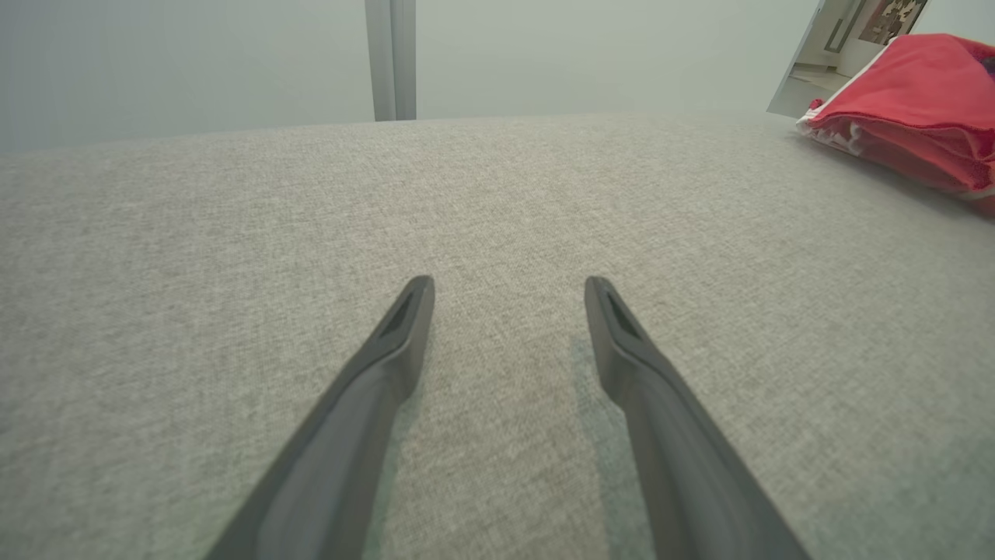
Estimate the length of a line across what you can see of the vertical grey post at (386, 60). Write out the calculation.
Actual span: about 6.6 cm
Edges: (369, 60), (415, 60)
Apparent span = 415 - 369 = 46 px
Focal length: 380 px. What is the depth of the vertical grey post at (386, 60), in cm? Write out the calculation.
Depth = focal length * actual span / apparent span = 380 * 6.6 / 46 = 54.5 cm
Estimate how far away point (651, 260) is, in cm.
15.2
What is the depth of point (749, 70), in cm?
88.9
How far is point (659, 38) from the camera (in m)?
0.724
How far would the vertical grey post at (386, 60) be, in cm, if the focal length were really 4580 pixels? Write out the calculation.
Depth = focal length * actual span / apparent span = 4580 * 6.6 / 46 = 657.1 cm
